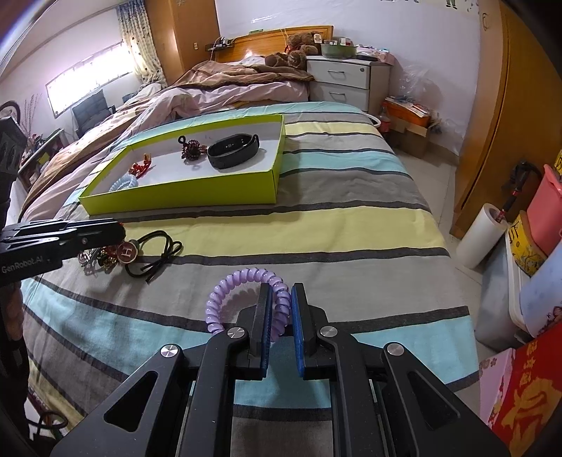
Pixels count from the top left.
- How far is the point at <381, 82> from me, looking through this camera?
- 0.966 m from the camera.
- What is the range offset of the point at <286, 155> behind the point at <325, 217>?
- Approximately 0.071 m.
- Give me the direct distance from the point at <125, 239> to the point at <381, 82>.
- Roughly 1.458 m in a straight line.
